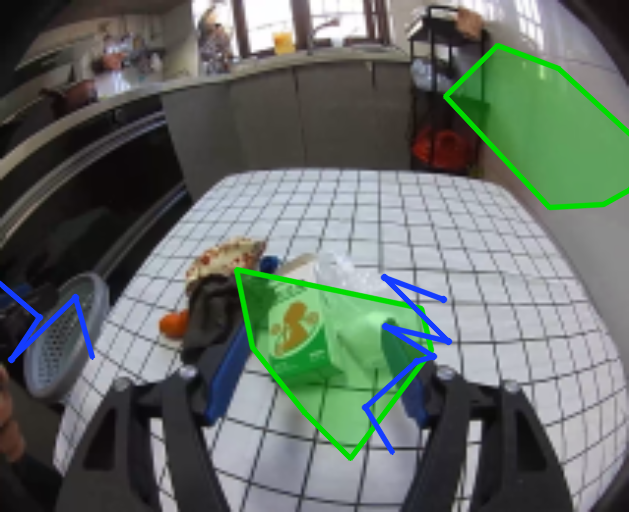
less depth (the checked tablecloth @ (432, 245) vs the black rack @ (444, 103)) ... the checked tablecloth
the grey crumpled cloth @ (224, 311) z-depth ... 0.203 meters
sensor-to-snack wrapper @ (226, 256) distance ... 0.262 meters
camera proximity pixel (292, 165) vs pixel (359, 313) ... pixel (359, 313)
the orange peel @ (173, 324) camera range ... 0.217 meters
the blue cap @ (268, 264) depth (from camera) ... 0.253 meters
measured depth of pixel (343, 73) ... 0.813 meters
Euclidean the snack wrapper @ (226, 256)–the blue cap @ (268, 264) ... 0.053 meters
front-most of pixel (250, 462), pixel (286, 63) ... pixel (250, 462)
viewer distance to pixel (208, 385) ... 0.070 meters
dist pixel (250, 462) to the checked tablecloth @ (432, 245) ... 0.310 meters
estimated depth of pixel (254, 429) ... 0.154 meters
